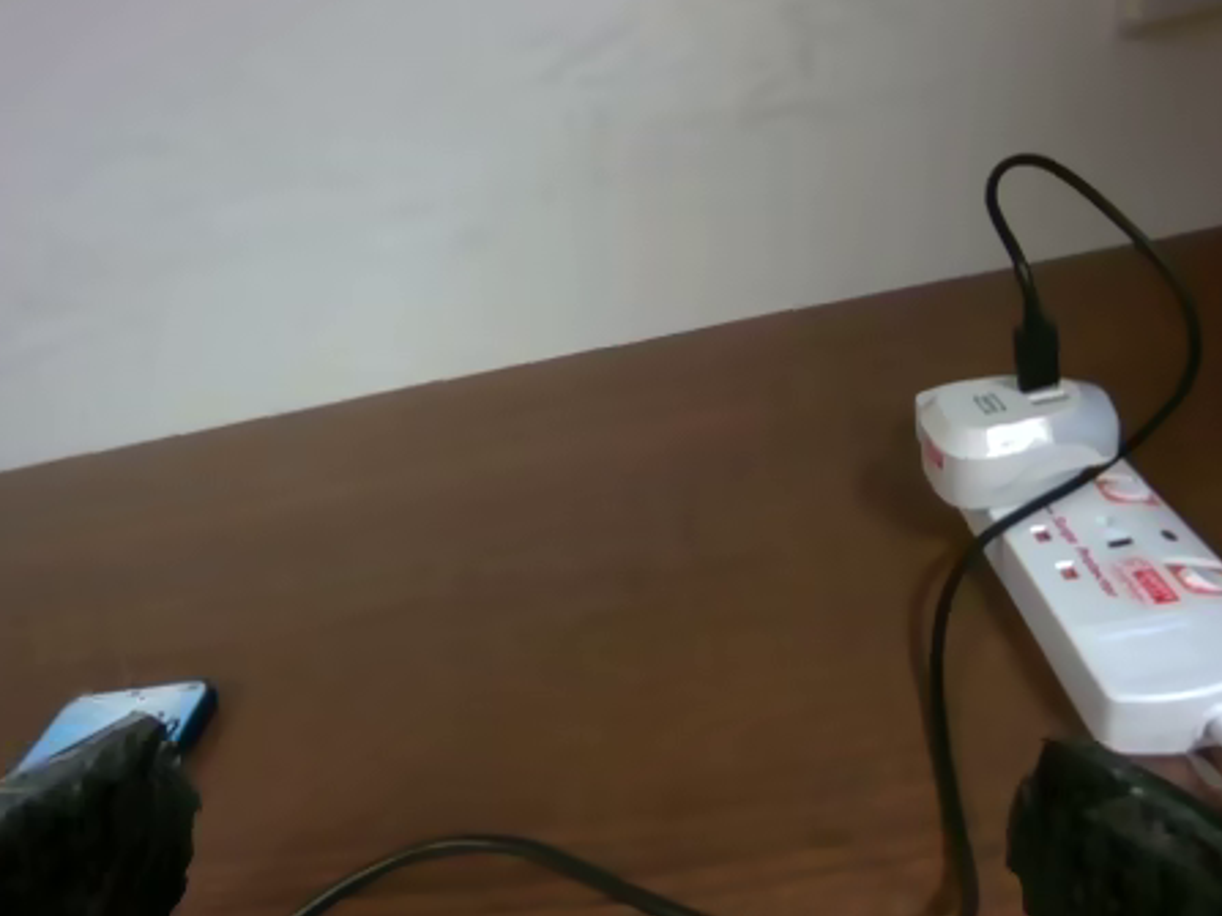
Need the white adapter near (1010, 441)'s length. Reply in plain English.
It comes to about 2.8 inches.

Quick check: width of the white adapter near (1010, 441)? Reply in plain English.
Just about 2.0 inches.

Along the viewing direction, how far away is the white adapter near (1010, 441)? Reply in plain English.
It's roughly 13.3 inches from the lens.

